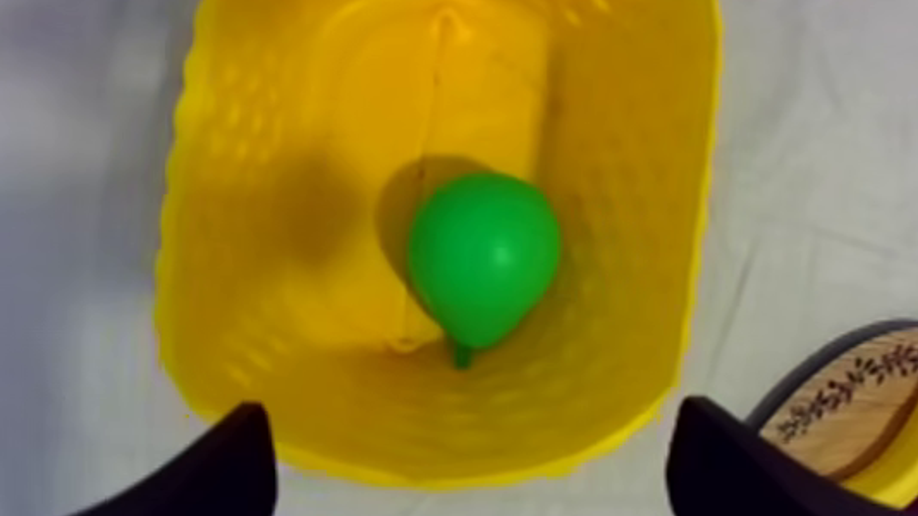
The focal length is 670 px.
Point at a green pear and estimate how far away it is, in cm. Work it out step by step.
Pixel: (483, 255)
Opposite edges: (417, 297), (554, 215)
Size in pixels = √((554 - 417)² + (297 - 215)²) = 160 px
Real size ≈ 6.8 cm
Depth = focal length · real size / size in pixels = 670 · 6.8 / 160 = 28.5 cm
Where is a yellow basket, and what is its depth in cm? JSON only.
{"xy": [403, 456], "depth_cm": 23.1}
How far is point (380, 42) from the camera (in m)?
0.304
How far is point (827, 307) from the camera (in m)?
0.368
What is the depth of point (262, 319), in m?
0.273
